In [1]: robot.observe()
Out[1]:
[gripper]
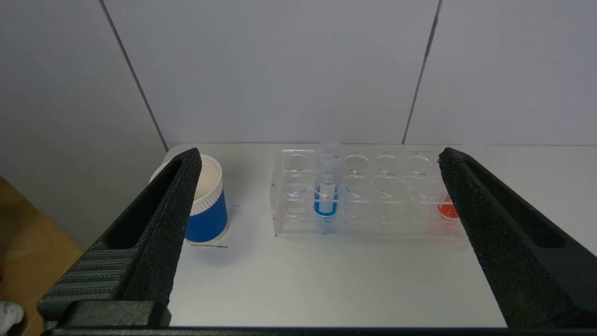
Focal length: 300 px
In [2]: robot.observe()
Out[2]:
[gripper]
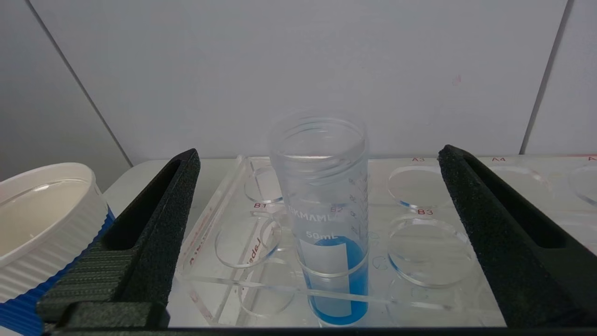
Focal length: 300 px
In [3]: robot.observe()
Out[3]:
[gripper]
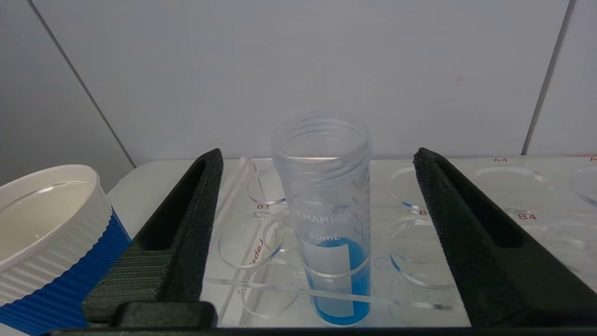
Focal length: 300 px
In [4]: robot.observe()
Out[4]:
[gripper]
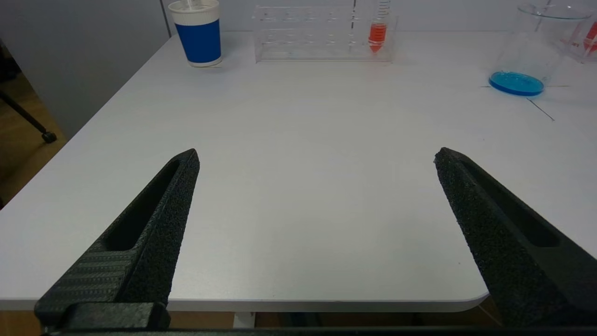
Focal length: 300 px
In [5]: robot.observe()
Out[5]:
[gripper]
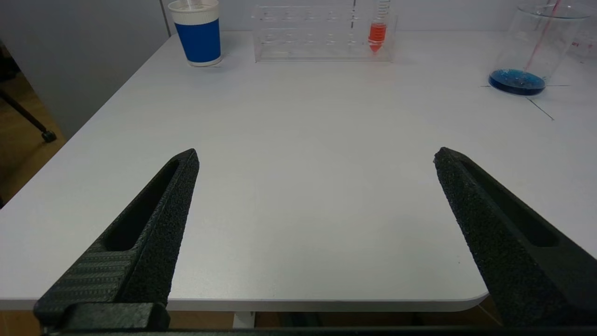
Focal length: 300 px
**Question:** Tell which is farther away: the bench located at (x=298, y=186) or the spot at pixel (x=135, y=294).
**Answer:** bench located at (x=298, y=186)

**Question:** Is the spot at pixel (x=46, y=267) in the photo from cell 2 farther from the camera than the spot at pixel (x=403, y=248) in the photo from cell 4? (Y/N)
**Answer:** N.

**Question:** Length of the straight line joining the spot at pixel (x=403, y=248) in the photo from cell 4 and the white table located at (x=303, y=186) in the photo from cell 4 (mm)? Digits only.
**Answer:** 106

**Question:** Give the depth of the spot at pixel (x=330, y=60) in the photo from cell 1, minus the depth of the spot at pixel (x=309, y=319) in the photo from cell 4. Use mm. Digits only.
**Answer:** 182

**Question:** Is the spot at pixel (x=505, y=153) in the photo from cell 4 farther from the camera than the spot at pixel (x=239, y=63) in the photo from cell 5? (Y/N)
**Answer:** N.

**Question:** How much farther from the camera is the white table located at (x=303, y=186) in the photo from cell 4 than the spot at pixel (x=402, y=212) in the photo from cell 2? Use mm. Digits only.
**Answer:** 95

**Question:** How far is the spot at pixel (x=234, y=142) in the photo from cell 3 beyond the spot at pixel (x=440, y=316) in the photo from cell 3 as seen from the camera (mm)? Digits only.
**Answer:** 172

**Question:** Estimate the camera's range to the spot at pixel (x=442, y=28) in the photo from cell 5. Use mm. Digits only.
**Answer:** 659

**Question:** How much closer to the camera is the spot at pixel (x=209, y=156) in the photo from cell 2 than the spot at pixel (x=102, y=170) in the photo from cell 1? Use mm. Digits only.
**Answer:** 259

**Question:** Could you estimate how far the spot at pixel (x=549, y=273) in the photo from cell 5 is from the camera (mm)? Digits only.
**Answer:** 65

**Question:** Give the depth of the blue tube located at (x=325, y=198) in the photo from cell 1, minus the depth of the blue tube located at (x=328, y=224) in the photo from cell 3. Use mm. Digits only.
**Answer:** 239

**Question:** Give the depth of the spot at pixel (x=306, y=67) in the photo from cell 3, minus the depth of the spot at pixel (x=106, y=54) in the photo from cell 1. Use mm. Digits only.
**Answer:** -169

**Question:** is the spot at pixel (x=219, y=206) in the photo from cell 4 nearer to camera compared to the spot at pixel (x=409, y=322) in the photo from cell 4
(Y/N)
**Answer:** N.

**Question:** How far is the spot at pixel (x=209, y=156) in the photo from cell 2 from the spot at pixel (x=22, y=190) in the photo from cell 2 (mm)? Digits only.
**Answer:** 172

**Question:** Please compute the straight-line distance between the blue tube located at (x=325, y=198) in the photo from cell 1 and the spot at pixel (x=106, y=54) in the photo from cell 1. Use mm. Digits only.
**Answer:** 357

